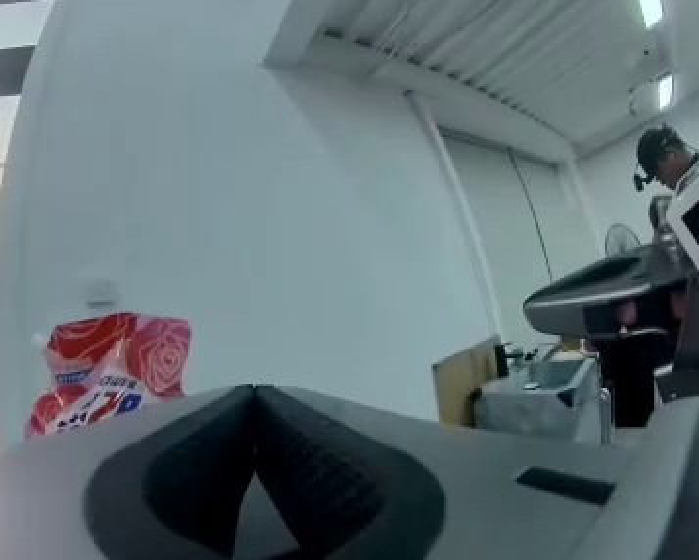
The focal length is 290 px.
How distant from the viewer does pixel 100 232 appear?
763mm

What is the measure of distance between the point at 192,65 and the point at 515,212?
317.7 cm

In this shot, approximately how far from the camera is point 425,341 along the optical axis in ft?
5.16

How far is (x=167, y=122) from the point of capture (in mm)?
971

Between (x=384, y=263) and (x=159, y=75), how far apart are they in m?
1.43

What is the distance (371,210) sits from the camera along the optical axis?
1529 millimetres

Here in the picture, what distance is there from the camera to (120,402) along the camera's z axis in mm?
232

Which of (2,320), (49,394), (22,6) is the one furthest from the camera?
(22,6)

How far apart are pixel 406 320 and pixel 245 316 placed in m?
0.81

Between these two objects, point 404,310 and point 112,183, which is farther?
point 404,310

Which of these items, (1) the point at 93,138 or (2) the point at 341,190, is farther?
(2) the point at 341,190

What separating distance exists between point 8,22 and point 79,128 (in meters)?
1.58

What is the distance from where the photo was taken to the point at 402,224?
5.422ft

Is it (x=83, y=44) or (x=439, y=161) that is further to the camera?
(x=439, y=161)

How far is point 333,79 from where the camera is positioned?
5.393 ft

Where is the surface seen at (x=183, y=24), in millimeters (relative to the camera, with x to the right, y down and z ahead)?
(-816, -1423, 1101)

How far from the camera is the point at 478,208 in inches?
101.20

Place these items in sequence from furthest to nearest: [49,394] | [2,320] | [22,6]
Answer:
[22,6] > [2,320] > [49,394]

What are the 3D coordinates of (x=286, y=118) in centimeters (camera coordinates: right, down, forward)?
(-27.9, -81.6, 134.8)

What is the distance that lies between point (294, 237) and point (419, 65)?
2000 mm

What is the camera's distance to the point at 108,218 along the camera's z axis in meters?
0.79

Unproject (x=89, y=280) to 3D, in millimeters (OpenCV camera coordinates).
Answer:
(-829, 26, 721)

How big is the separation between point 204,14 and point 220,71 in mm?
540
